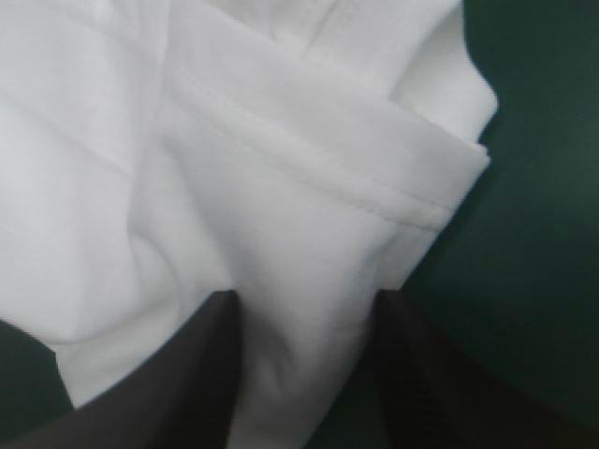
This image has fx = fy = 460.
The range from the camera to the spot at 226,335 is ten centimetres.
The straight-line distance between the spot at 212,266 and the spot at 226,335 is four centimetres.
Between the spot at 511,331 and the spot at 212,266, the one that lies farther from the camera is the spot at 212,266.
Ranking the spot at 560,285 and the spot at 349,395 by depth, the farther comes out as the spot at 349,395.
Looking at the spot at 162,163 and the spot at 62,179, what sits nearer the lens is the spot at 162,163.
The spot at 511,331 lies at a distance from the spot at 349,395 of about five centimetres.
A string stretched from the spot at 560,285 to the spot at 62,179 would measure sixteen centimetres.
